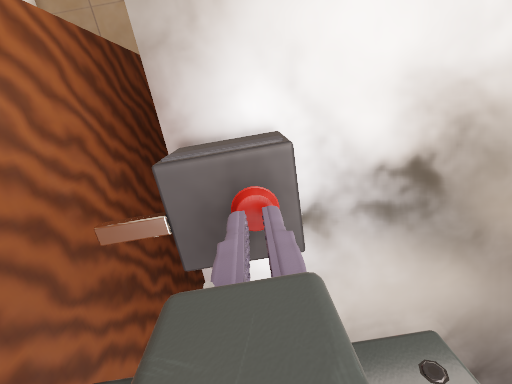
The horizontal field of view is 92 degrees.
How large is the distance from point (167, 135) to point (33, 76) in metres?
0.137

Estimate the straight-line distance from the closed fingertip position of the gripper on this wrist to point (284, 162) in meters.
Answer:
0.045

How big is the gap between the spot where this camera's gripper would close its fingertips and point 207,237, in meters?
0.046

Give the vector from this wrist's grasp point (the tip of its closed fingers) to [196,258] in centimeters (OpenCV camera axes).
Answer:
(-4.6, 3.4, 2.9)

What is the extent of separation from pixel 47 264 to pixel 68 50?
24.2 centimetres

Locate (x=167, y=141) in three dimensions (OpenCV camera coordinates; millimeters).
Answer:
(-85, -48, 239)

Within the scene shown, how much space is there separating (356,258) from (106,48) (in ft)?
1.506

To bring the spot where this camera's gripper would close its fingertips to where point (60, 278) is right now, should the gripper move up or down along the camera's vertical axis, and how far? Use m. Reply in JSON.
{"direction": "down", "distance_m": 0.060}

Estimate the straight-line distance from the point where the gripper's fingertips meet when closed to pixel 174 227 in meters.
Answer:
0.064

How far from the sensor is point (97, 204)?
0.294m

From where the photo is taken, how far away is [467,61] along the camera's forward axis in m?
0.226

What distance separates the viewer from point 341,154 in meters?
0.250

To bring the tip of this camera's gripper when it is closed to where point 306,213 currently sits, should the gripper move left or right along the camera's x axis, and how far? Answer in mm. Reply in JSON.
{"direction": "right", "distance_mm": 55}

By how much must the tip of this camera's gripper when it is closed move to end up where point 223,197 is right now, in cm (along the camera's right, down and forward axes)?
(-2.3, -1.5, 1.3)

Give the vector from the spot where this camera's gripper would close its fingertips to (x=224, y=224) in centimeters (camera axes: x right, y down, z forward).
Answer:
(-2.3, 0.6, 2.0)

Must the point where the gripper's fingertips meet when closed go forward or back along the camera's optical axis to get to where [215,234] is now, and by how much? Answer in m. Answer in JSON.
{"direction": "forward", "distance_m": 0.022}

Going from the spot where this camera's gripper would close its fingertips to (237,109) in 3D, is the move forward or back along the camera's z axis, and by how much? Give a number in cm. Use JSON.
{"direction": "forward", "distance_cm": 6.4}

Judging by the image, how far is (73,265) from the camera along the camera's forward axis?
0.243 meters

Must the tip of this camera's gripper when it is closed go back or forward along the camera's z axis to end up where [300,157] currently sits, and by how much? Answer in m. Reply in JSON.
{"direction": "forward", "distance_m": 0.082}

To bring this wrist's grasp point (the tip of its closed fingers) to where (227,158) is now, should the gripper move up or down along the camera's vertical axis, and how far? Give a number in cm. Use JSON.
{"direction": "up", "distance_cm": 4.2}
